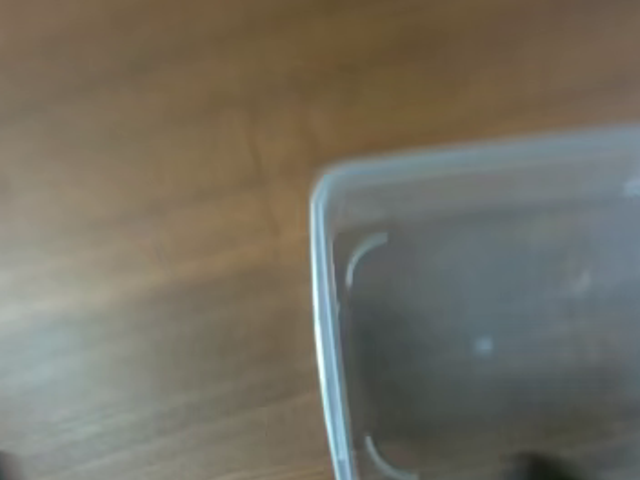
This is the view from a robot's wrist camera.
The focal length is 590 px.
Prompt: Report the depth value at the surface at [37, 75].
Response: 0.378 meters

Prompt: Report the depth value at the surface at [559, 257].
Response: 0.366 meters

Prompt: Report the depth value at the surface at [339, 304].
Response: 0.358 meters

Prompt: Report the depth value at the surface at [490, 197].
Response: 0.371 meters

